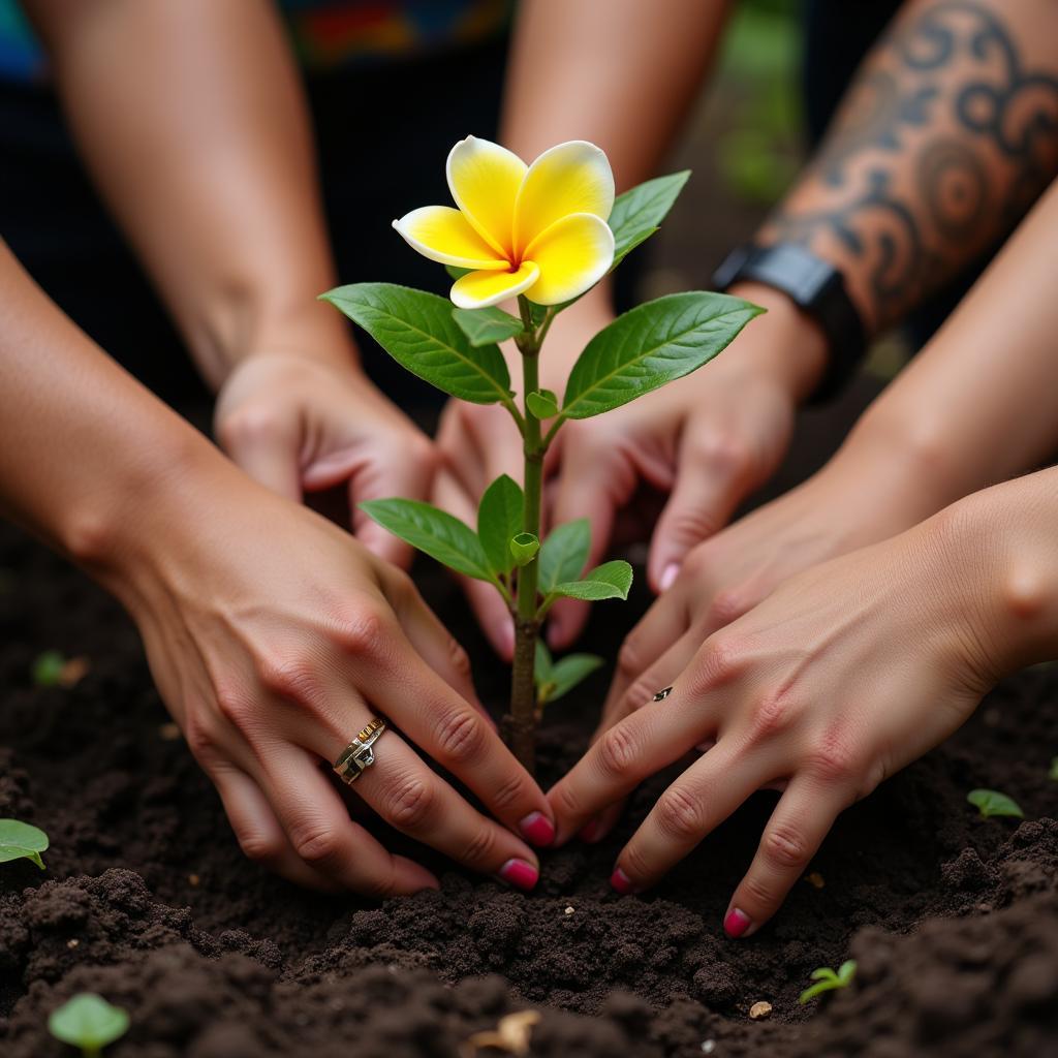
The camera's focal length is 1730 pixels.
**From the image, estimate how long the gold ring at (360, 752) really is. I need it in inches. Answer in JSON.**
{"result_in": 0.9}

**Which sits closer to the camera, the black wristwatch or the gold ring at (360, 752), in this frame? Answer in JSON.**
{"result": "gold ring"}

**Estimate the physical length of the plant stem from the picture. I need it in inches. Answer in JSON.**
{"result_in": 5.8}

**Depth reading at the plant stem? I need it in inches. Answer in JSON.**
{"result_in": 21.3}

